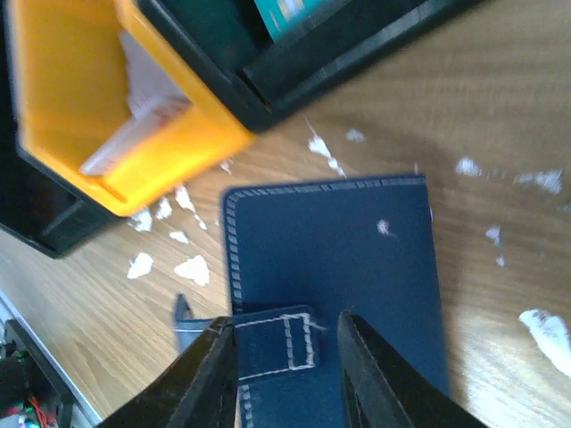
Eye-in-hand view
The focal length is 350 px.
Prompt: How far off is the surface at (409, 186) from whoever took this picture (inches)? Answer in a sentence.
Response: Seen from the camera, the surface at (409, 186) lies at a depth of 5.0 inches.

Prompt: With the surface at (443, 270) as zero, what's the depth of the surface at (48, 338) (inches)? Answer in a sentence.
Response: Compared with the surface at (443, 270), the surface at (48, 338) is farther from the lens by 10.0 inches.

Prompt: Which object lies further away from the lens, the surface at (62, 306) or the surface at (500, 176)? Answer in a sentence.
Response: When the surface at (62, 306) and the surface at (500, 176) are compared by camera distance, the farther is the surface at (62, 306).

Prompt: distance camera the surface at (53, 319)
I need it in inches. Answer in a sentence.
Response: Relative to the camera, the surface at (53, 319) sits at a depth of 14.9 inches.

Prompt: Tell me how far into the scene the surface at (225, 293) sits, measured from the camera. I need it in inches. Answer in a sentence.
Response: The camera sees the surface at (225, 293) at a depth of 8.2 inches.

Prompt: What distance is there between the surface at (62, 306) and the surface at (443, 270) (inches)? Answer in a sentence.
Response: The distance of the surface at (62, 306) from the surface at (443, 270) is about 15.1 inches.

